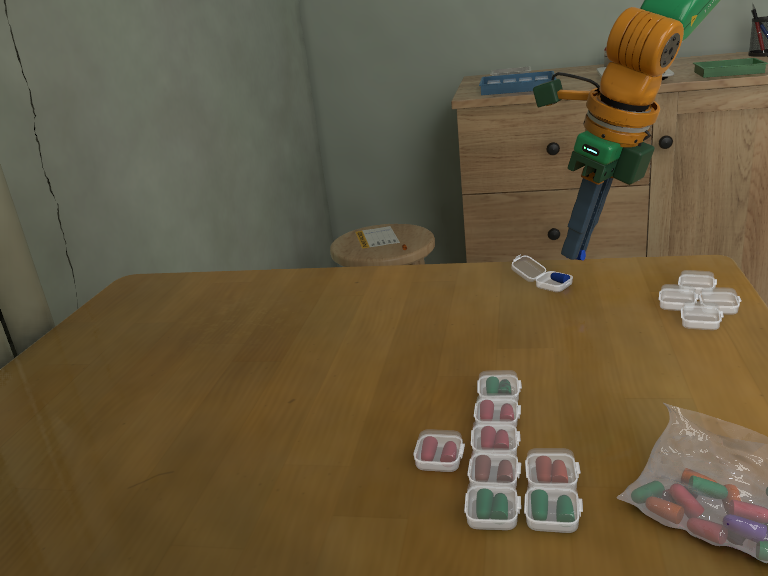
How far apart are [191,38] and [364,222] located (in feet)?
3.609

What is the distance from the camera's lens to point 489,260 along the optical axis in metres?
1.984

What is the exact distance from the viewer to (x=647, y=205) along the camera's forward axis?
184.0 cm

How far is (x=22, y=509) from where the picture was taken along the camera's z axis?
55.4cm

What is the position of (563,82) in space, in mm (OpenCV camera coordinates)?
(488, -558, 1883)

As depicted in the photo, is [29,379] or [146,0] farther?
[146,0]

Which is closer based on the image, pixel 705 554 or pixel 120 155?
pixel 705 554

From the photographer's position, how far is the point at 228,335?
2.628ft

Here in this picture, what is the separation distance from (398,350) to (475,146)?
4.056 ft

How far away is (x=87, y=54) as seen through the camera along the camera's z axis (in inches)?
44.64

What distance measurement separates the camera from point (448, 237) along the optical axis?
2.460 metres

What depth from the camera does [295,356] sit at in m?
0.737

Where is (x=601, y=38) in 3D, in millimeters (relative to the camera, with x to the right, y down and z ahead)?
(661, -758, 2106)

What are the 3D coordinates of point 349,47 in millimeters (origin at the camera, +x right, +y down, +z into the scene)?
(-112, -780, 2247)

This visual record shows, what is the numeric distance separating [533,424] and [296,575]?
234mm

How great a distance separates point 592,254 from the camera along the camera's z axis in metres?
1.923

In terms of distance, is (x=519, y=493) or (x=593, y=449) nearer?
(x=519, y=493)

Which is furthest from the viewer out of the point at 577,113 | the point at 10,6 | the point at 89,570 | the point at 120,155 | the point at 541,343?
the point at 577,113

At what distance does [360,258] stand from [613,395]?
4.087ft

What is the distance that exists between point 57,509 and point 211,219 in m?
1.075

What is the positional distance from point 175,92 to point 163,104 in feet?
0.203

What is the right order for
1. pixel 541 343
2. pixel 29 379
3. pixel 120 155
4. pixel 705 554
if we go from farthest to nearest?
pixel 120 155
pixel 29 379
pixel 541 343
pixel 705 554

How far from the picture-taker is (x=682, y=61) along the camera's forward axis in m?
1.995
